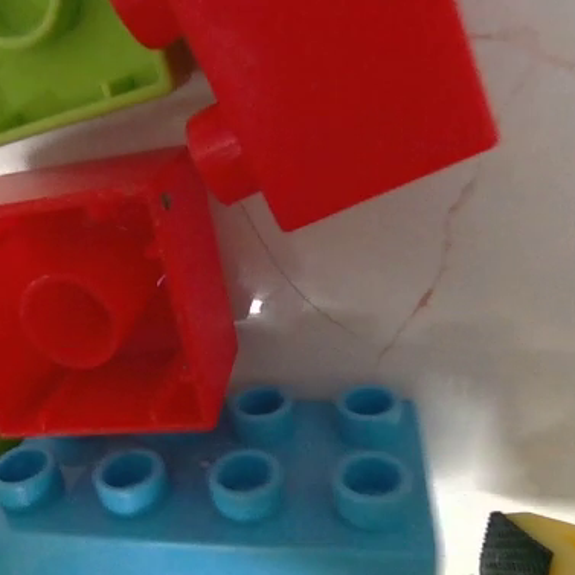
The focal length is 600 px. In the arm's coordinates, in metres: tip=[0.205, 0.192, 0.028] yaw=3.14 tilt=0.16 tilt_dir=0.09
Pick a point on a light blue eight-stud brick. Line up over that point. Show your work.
Light blue eight-stud brick: at (202, 537)
Going straight down, the gripper lands at: (237, 537)
Gap right in the picture ≈ -0.003 m
Gap up in the picture ≈ 0.013 m
Picture right, in the arm's axes = (cos(yaw), sin(yaw)) = (cos(3.14), sin(3.14)) = (-1.000, 0.002)
Picture up, in the arm's axes = (-sin(yaw), cos(yaw)) = (-0.002, -1.000)
Move = gap right · picture right + gap up · picture up = -0.003 · (-1.000, 0.002) + 0.013 · (-0.002, -1.000) = (0.003, -0.013) m
New position = tip + move = (0.205, 0.192) + (0.003, -0.013) = (0.208, 0.179) m
Distance to move = √(0.003² + (-0.013)²) = 0.013 m
Lined up before moving (within 0.02 m)? 0.013 < 0.02, so yes
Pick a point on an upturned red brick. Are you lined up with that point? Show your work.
Upturned red brick: at (72, 308)
Going straight down, the gripper lands at: (237, 537)
Gap right in the picture ≈ -0.021 m
Gap up in the picture ≈ 0.039 m
Picture right, in the arm's axes = (cos(yaw), sin(yaw)) = (cos(3.14), sin(3.14)) = (-1.000, 0.002)
Picture up, in the arm's axes = (-sin(yaw), cos(yaw)) = (-0.002, -1.000)
Move = gap right · picture right + gap up · picture up = -0.021 · (-1.000, 0.002) + 0.039 · (-0.002, -1.000) = (0.021, -0.039) m
New position = tip + move = (0.205, 0.192) + (0.021, -0.039) = (0.226, 0.153) m
Distance to move = √(0.021² + (-0.039)²) = 0.044 m
Lined up (within 0.02 m)? 0.044 ≥ 0.02, so no
